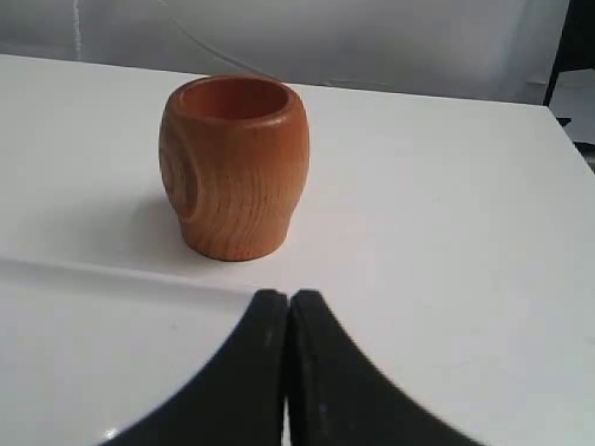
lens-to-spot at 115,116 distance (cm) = 58
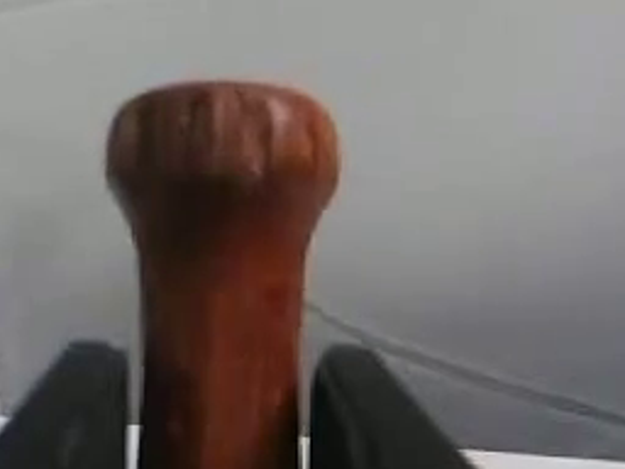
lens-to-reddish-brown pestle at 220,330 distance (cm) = 11
